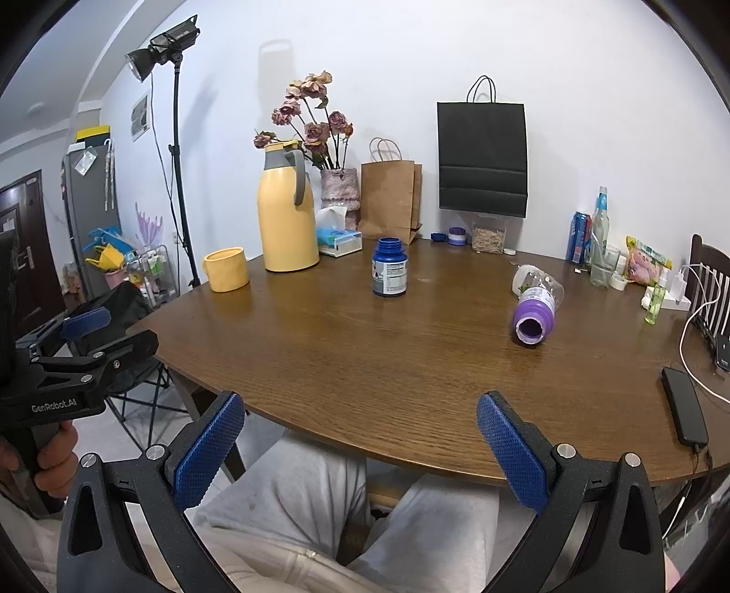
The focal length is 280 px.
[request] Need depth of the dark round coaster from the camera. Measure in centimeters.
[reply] I can't spot any dark round coaster.
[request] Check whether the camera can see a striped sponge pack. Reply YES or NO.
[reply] NO.
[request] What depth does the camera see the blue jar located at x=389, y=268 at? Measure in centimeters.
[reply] Roughly 47.6 centimeters.
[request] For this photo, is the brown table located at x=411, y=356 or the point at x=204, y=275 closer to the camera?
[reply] The brown table located at x=411, y=356.
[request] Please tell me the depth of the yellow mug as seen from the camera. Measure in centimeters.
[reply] Roughly 54.1 centimeters.
